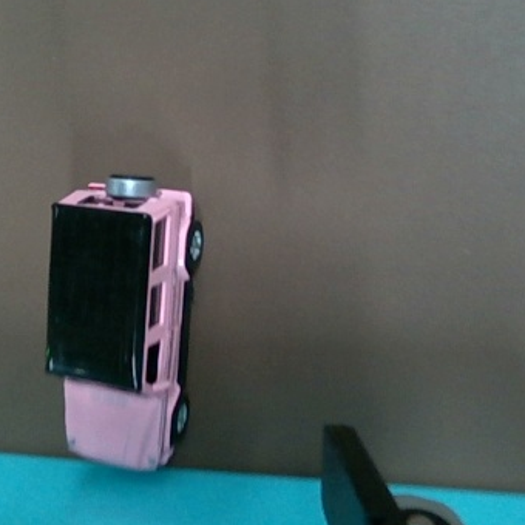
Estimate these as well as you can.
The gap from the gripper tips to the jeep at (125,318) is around 59 millimeters.
